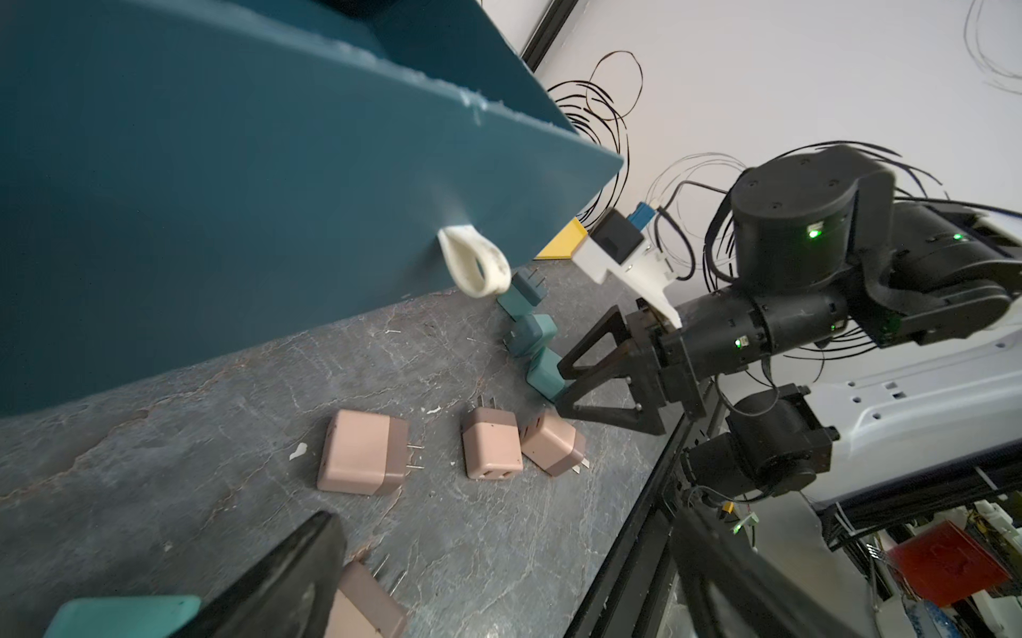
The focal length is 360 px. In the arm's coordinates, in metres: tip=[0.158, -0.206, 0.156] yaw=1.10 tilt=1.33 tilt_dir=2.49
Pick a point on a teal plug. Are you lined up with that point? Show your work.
Teal plug: at (122, 616)
Going straight down, the gripper lands at: (331, 615)
Error right in the image ≈ -0.078 m
Error up in the image ≈ -0.010 m
Image right, in the arm's axes = (cos(yaw), sin(yaw)) = (cos(1.10), sin(1.10)) = (0.454, 0.891)
Image up, in the arm's axes = (-sin(yaw), cos(yaw)) = (-0.891, 0.454)
Move = error right · image right + error up · image up = -0.078 · (0.454, 0.891) + (-0.010) · (-0.891, 0.454) = (-0.027, -0.074) m
New position = tip + move = (0.158, -0.206) + (-0.027, -0.074) = (0.131, -0.280) m
Distance to move = √((-0.027)² + (-0.074)²) = 0.079 m
Lined up (within 0.02 m)? 0.079 ≥ 0.02, so no
